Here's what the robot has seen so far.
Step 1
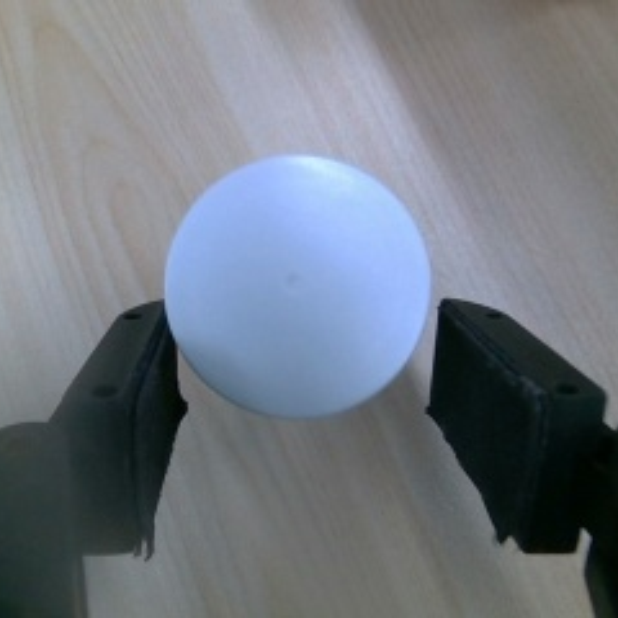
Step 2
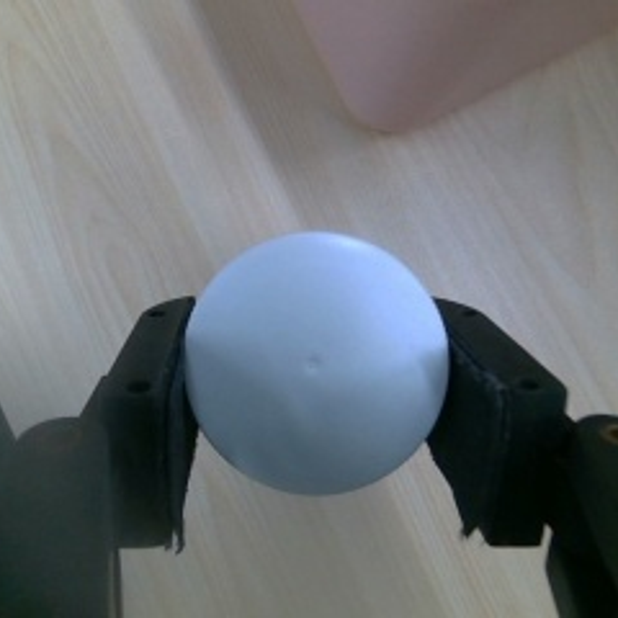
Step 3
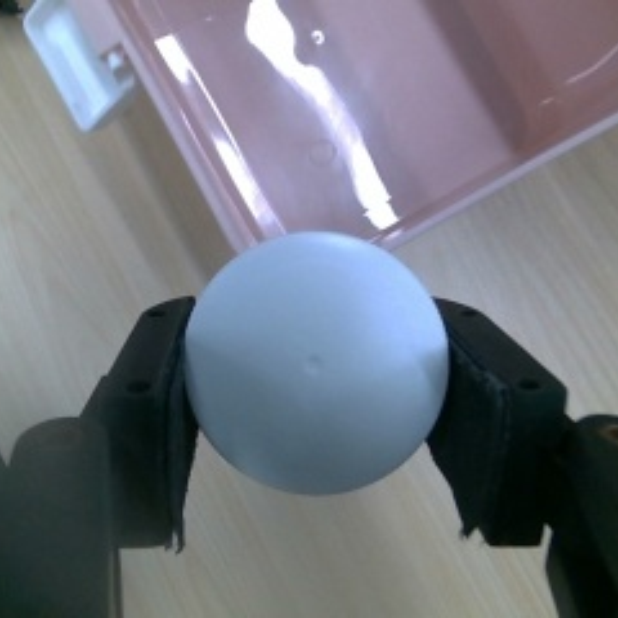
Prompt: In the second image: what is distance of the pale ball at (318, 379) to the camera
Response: around 3.2 in

